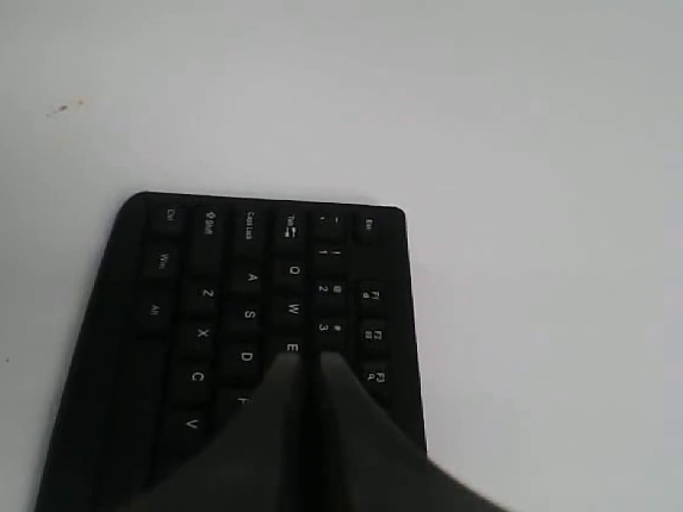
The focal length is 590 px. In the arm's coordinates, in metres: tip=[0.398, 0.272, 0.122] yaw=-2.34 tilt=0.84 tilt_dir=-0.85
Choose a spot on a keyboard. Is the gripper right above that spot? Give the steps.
Keyboard: at (212, 285)
Going straight down, the gripper lands at: (266, 495)
Offset right in the picture ~ -0.028 m
Offset up in the picture ~ 0.085 m
Picture right, in the arm's axes = (cos(yaw), sin(yaw)) = (cos(-2.34), sin(-2.34)) = (-0.696, -0.718)
Picture up, in the arm's axes = (-sin(yaw), cos(yaw)) = (0.718, -0.696)
Move = offset right * picture right + offset up * picture up = -0.028 * (-0.696, -0.718) + 0.085 * (0.718, -0.696) = (0.081, -0.039) m
Goal = tip + move = (0.398, 0.272) + (0.081, -0.039) = (0.479, 0.233) m
Length of the move = sqrt(0.081**2 + (-0.039)**2) = 0.090 m
Lined up (within 0.02 m)? 0.090 >= 0.02, so no
